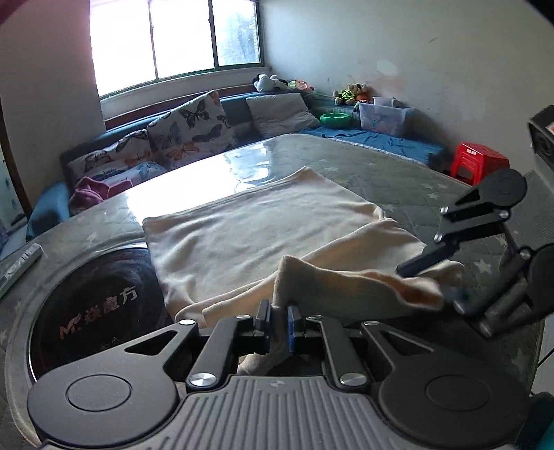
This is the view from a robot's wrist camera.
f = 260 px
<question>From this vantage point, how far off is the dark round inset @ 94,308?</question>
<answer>Approximately 229 millimetres.</answer>
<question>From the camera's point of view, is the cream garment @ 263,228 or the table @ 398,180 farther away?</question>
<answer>That's the table.</answer>
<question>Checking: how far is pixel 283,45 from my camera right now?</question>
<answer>2369 millimetres or so.</answer>
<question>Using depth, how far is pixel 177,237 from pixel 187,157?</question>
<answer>Just about 1540 millimetres.</answer>
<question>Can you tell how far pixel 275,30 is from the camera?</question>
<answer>Approximately 2301 millimetres.</answer>
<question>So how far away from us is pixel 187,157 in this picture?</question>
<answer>That's 1647 millimetres.</answer>
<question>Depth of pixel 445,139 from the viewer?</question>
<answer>1651 millimetres.</answer>
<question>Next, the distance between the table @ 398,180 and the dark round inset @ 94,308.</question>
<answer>roughly 501 millimetres</answer>
